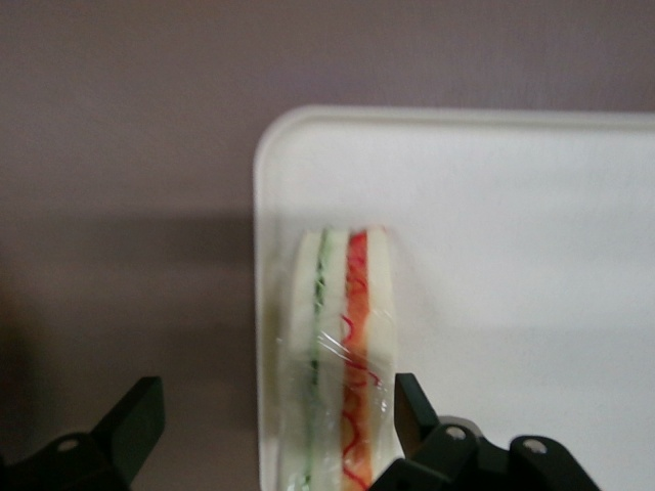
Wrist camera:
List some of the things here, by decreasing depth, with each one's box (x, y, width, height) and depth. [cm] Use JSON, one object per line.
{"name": "white tray", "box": [255, 107, 400, 384], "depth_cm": 23.0}
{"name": "wrapped sandwich", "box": [278, 228, 118, 263], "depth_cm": 17.7}

